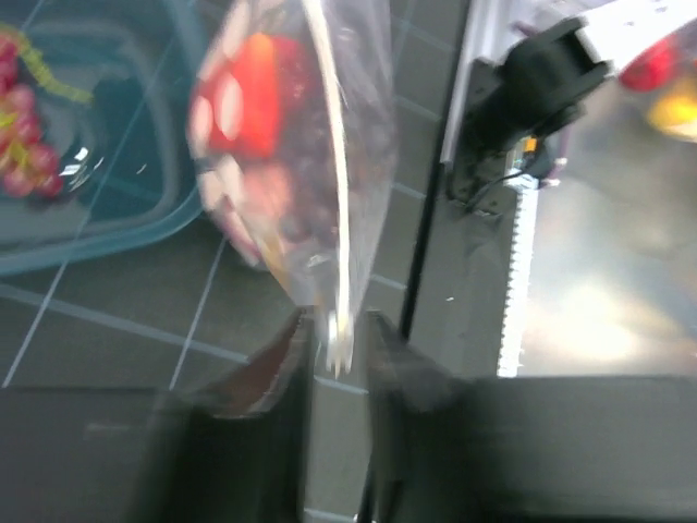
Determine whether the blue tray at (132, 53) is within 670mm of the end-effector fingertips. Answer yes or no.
yes
